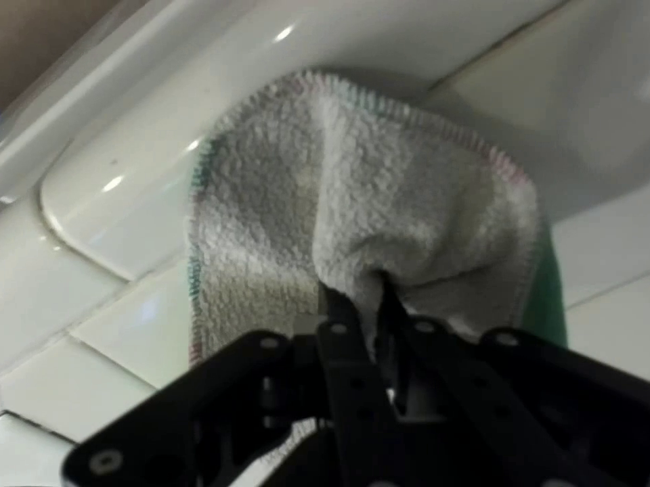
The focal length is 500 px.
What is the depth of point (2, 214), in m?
0.170
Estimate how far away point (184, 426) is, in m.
0.091
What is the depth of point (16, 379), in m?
0.202
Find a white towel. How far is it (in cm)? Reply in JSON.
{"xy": [335, 203], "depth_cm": 14.1}
